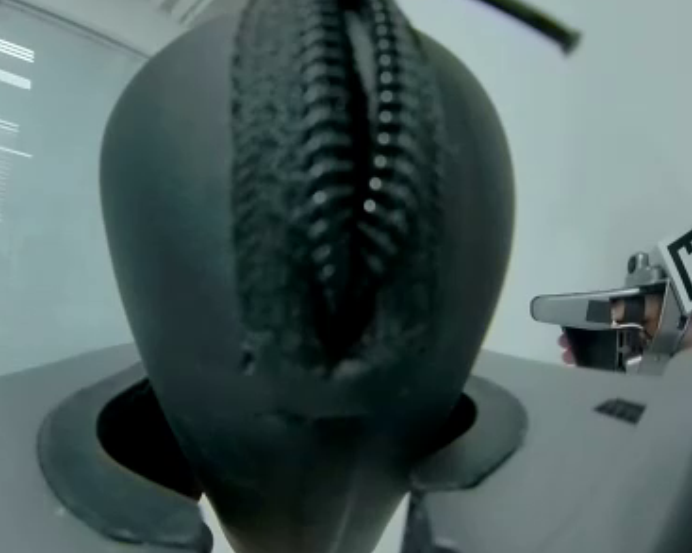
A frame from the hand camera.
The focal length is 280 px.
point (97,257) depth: 1028 millimetres
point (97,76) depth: 836 millimetres
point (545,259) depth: 609 millimetres
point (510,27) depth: 571 millimetres
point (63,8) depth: 548 millimetres
